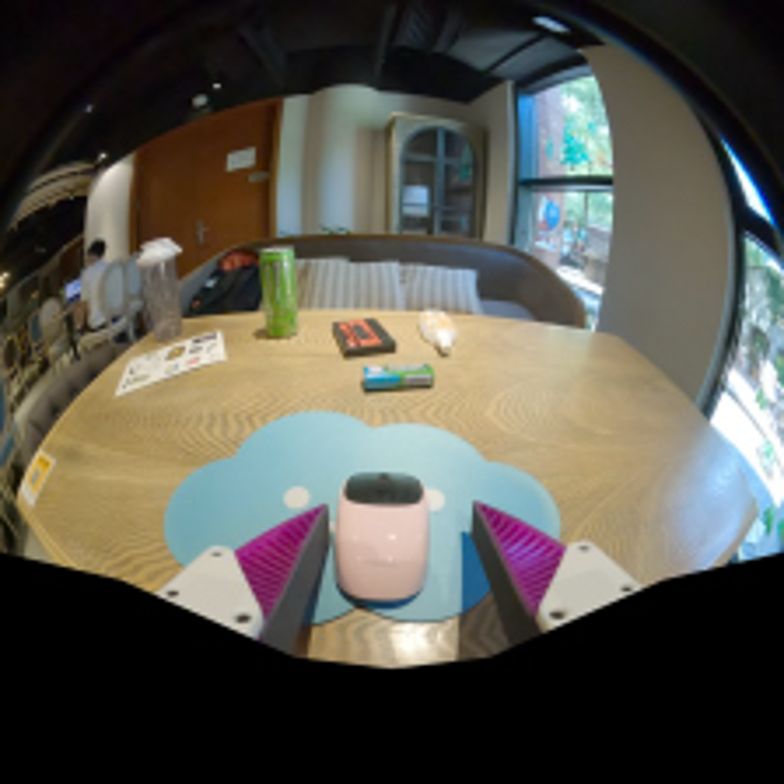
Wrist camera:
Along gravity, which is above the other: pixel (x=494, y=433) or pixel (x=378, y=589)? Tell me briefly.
The one that's higher is pixel (x=378, y=589).
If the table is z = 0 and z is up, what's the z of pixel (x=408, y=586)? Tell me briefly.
Relative to the table, the height of pixel (x=408, y=586) is 0.022 meters.
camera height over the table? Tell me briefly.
The camera is 0.194 meters above the table.
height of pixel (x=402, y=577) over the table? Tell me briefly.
Pixel (x=402, y=577) is 0.028 meters above the table.
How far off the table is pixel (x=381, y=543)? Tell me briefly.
Pixel (x=381, y=543) is 0.038 meters above the table.
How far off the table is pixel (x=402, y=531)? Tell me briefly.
Measured up from the table, pixel (x=402, y=531) is at 0.038 meters.
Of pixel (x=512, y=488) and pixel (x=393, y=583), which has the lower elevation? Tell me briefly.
The one that's lower is pixel (x=512, y=488).
